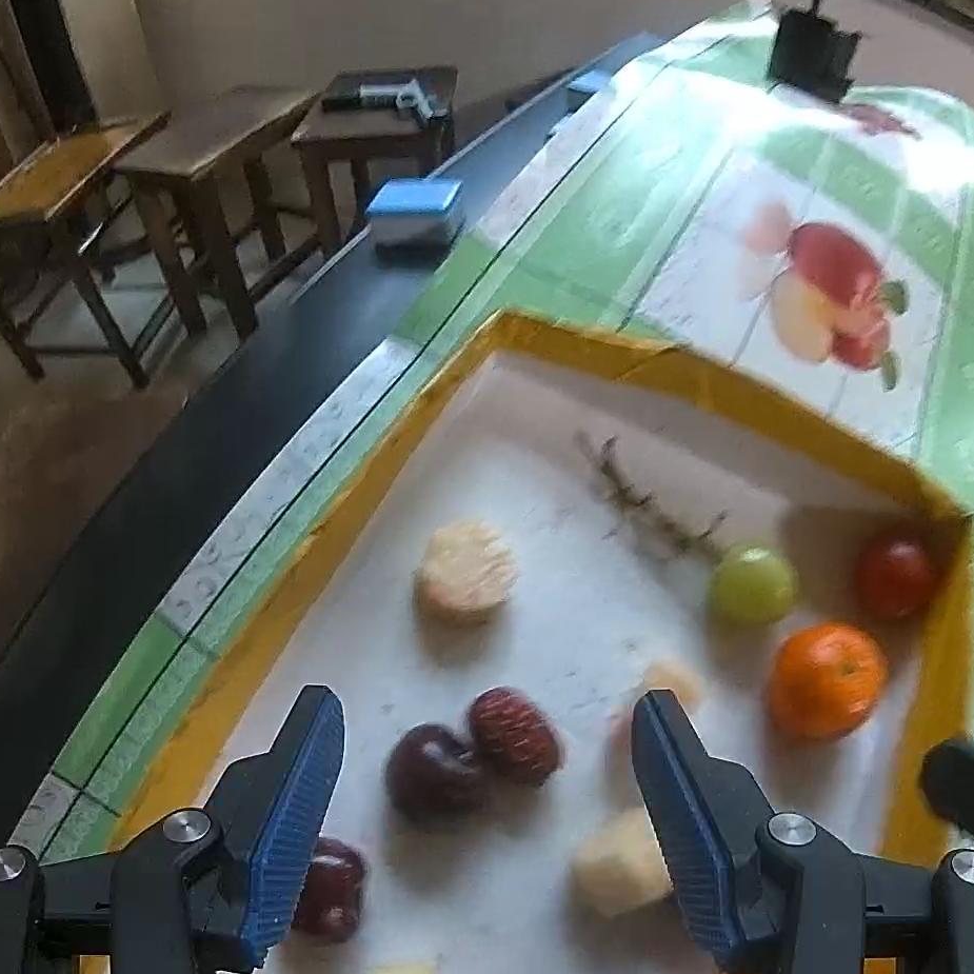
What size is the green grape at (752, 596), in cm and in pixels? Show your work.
Physical size ≈ 2.5 cm
Opposite edges: (752, 545), (752, 629)
Apparent size = 629 - 545 = 84 px
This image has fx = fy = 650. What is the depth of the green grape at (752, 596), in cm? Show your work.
Distance from the camera = focal length × physical size / apparent size = 650 × 2.5 / 84 = 19.3 cm
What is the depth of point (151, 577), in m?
0.21
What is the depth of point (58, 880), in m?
0.07
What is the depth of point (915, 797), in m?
0.15
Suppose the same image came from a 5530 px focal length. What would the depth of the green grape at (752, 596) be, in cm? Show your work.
Distance from the camera = focal length × physical size / apparent size = 5530 × 2.5 / 84 = 164.6 cm
